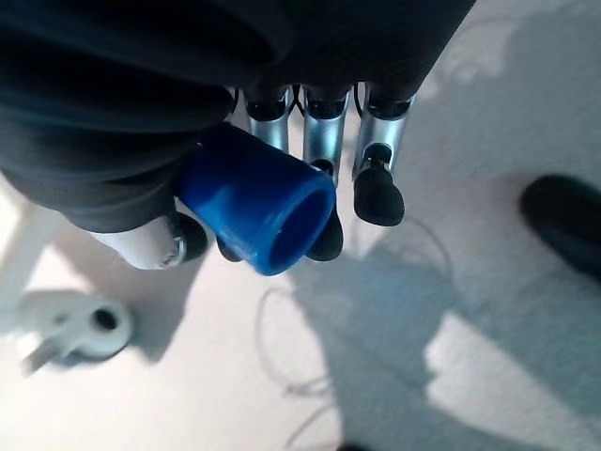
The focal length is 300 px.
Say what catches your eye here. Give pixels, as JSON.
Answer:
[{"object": "blue cylinder", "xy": [253, 212]}]

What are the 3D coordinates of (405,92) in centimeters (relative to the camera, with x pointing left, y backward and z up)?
(-3.8, -9.5, 4.7)

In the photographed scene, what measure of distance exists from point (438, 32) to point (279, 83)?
3.7 cm

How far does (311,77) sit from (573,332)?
39.1 centimetres

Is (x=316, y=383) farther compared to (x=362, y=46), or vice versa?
(x=316, y=383)

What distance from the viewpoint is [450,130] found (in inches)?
14.13

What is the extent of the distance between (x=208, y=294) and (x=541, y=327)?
402mm

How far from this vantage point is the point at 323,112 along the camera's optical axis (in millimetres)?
119

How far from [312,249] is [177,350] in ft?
1.334

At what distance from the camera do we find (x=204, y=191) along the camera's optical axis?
89 mm

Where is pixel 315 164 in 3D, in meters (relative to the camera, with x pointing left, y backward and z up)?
(-0.014, -0.144, 0.036)

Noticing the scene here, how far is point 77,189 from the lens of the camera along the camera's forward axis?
0.200 feet

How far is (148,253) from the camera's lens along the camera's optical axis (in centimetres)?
9.1

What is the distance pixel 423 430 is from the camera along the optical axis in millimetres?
343

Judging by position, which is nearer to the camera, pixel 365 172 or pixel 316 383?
pixel 365 172

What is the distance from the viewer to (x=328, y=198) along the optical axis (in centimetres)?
9.1

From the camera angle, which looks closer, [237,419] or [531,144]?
[531,144]

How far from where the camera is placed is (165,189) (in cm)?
7.6
